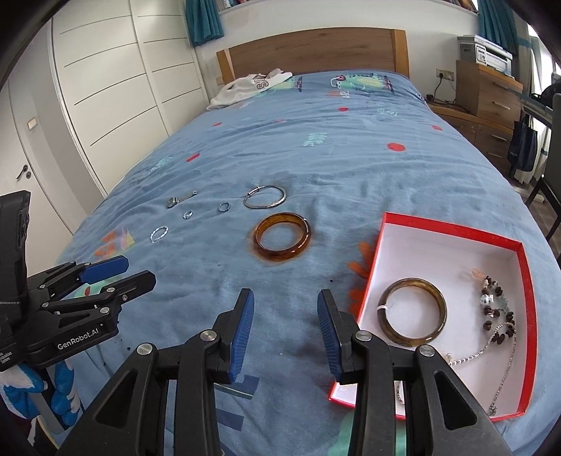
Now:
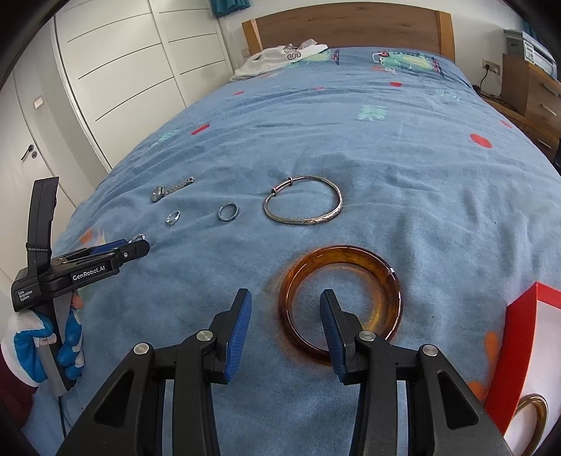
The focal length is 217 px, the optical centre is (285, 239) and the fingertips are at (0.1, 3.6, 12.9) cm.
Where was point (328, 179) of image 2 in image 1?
[278, 185]
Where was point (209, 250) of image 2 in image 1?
[215, 224]
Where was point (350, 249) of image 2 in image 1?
[285, 214]
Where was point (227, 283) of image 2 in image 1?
[226, 236]
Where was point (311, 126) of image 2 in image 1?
[271, 154]
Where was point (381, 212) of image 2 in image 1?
[304, 198]
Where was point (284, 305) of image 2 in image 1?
[255, 238]
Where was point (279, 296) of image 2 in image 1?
[253, 237]
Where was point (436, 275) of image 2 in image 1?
[330, 221]
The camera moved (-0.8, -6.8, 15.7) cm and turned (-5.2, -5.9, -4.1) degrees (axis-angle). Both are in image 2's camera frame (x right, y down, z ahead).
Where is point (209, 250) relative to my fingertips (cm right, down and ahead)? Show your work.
In image 1: (215, 224)
Lens distortion: small
Corrected for the turn = (215, 224) rotated by (5.2, 5.9, 4.1) degrees = (240, 201)
Shift in y = 201 - 250 = -49 px
Pixels from centre = 201 - 239 = -38 px
Depth = (focal length * move down - pixels from centre * move ahead) / shift = (217 * (-6.8) - (-38) * 15.7) / (-49) = (-1475.6 - (-596.6)) / (-49) = -879 / (-49) = 17.9 cm
Right of the camera ~ -6.6 cm
Down from the camera ~ 1.0 cm
Offset = (right, down, depth) - fingertips = (-6.6, 1.0, 17.9) - (0.1, 3.6, 12.9) = (-6.7, -2.6, 5.0) cm
If I closed now, would that point be between the fingertips? no
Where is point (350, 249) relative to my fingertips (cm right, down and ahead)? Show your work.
In image 1: (285, 214)
Lens distortion: small
Corrected for the turn = (285, 214) rotated by (5.2, 5.9, 4.1) degrees = (310, 194)
Shift in y = 194 - 249 = -55 px
Pixels from centre = 194 - 239 = -45 px
Depth = (focal length * move down - pixels from centre * move ahead) / shift = (217 * (-6.8) - (-45) * 15.7) / (-55) = (-1475.6 - (-706.5)) / (-55) = -769.1 / (-55) = 14.0 cm
Right of the camera ~ 4.4 cm
Down from the camera ~ 0.7 cm
Offset = (right, down, depth) - fingertips = (4.4, 0.7, 14.0) - (0.1, 3.6, 12.9) = (4.3, -2.9, 1.1) cm
If I closed now, would that point be between the fingertips? no
